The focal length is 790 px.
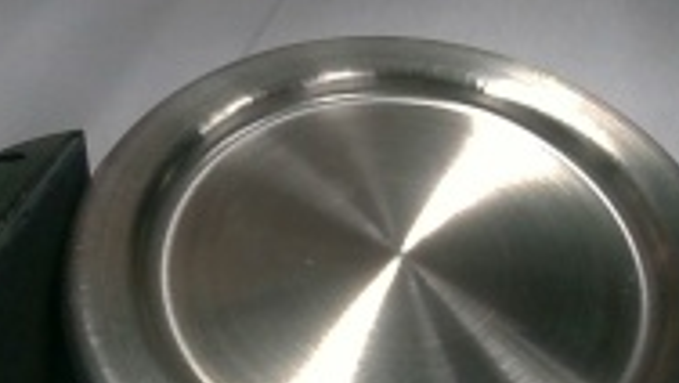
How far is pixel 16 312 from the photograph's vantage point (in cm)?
7.9

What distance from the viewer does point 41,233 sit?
0.086 metres

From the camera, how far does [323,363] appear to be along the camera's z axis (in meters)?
0.079

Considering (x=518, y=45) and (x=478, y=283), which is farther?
(x=518, y=45)

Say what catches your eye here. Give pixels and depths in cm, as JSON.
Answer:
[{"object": "lid", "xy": [402, 319], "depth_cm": 8.2}]

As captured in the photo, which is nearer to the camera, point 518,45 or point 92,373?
point 92,373

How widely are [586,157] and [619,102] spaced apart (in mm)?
53

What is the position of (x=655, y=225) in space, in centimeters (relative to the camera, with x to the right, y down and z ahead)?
(3.6, 0.4, 8.9)

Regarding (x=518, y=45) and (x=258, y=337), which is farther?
(x=518, y=45)

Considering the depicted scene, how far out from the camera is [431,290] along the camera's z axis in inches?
3.31

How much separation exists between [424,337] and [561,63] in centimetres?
8.5

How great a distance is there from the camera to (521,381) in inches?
3.05

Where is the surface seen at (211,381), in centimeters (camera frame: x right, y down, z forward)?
(-1.3, 1.9, 7.7)

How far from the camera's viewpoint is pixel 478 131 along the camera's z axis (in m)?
0.098

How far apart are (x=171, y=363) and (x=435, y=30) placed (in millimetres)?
95

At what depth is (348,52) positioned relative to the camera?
0.344 ft

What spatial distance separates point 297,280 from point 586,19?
0.098m

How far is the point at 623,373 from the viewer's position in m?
0.078
